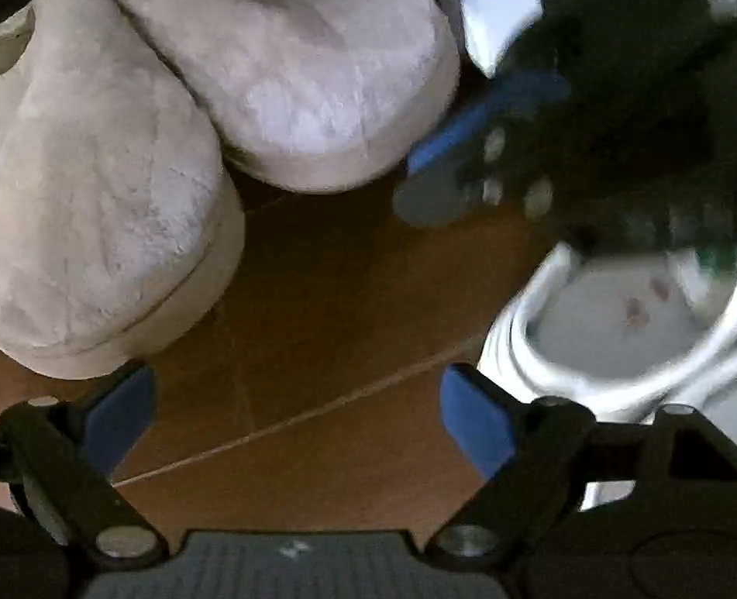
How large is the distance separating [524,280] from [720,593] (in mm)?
280

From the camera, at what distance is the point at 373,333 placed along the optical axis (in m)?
0.331

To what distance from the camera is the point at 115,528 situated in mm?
65

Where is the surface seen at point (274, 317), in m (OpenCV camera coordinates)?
(-0.057, 0.011, 0.350)

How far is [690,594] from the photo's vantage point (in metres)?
0.052

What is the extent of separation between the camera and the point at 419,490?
0.281 metres

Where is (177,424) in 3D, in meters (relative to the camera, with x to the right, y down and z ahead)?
(-0.110, 0.075, 0.322)

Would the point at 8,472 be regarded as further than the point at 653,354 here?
No

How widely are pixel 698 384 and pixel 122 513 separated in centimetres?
25.4

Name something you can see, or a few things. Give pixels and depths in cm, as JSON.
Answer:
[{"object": "brown wood floor", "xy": [315, 321], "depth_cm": 34.3}]

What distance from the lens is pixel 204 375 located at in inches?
13.25

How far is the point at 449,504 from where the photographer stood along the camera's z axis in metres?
0.277

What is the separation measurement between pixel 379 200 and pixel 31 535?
0.338 meters

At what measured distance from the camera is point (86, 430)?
103mm

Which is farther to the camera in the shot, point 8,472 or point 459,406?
point 459,406

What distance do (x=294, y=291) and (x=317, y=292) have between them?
1.5cm

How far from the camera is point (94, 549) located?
0.060m

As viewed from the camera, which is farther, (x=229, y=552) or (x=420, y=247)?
(x=420, y=247)
